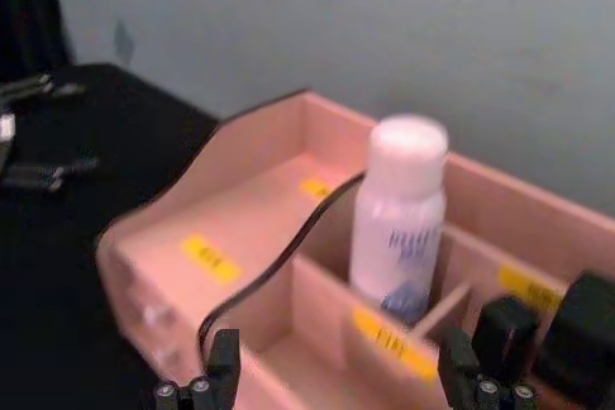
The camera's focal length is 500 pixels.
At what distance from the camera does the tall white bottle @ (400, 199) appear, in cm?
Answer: Approximately 22 cm
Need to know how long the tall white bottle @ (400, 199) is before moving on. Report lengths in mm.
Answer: Approximately 99 mm
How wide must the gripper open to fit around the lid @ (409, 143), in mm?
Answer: Approximately 32 mm
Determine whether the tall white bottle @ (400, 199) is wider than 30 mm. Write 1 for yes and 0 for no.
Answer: 1
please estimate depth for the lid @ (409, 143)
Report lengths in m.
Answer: Approximately 0.21 m
